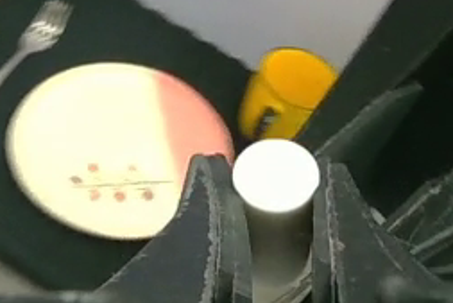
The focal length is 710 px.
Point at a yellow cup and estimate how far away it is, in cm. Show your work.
Pixel: (292, 79)
Edge pixels: (253, 138), (310, 52)
Size in pixels = √((310 − 253)² + (138 − 52)²) = 103 px
Real size ≈ 11.1 cm
Distance from the camera = focal length × real size ÷ size in pixels = 710 × 11.1 ÷ 103 = 76.5 cm
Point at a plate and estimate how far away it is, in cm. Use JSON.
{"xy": [102, 138], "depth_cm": 67.8}
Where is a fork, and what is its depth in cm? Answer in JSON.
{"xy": [51, 20], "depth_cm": 76.3}
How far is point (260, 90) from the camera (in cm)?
70.2
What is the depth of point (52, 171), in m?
0.634
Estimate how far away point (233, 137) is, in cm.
74.0
